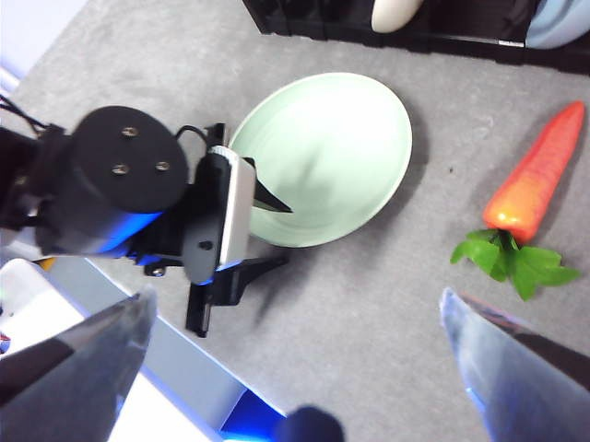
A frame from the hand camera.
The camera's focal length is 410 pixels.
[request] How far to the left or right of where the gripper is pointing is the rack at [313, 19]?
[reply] 15 millimeters right.
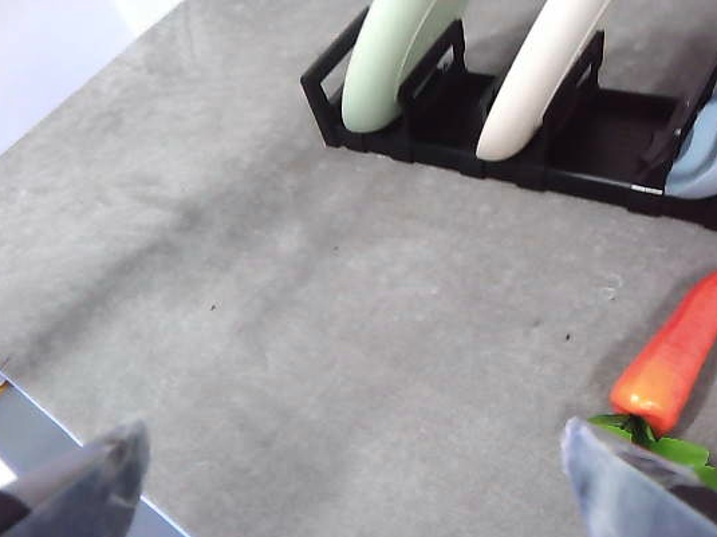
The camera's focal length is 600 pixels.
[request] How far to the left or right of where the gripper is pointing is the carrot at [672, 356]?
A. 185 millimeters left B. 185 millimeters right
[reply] B
